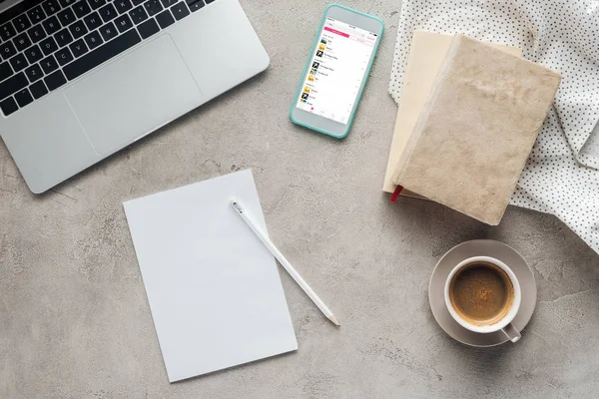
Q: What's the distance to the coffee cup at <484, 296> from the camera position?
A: 100.6 centimetres
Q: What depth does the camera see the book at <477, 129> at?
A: 97.5 centimetres
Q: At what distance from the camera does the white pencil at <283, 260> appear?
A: 102.4 centimetres
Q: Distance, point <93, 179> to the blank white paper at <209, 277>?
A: 17.2 centimetres
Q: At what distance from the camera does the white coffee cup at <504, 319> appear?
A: 98.1 centimetres
